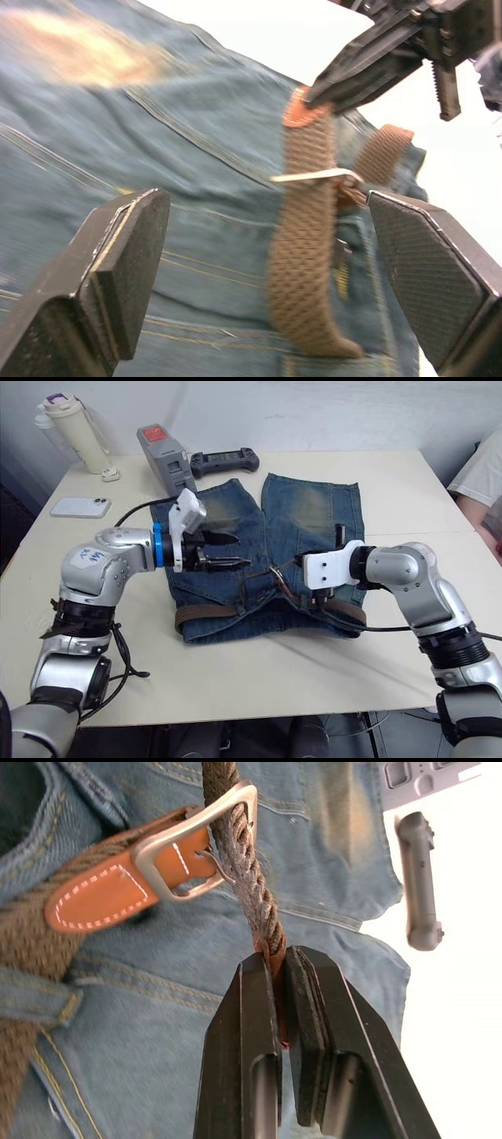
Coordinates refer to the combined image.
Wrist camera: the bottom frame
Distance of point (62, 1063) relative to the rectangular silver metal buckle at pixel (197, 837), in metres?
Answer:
Approx. 0.114 m
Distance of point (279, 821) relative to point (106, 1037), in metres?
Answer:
Approx. 0.191 m
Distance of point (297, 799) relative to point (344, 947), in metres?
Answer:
Approx. 0.141 m
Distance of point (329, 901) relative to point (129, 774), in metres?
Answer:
Approx. 0.188 m
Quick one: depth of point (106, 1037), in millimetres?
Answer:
Approx. 148 mm
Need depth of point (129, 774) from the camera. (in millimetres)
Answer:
Approx. 154 mm
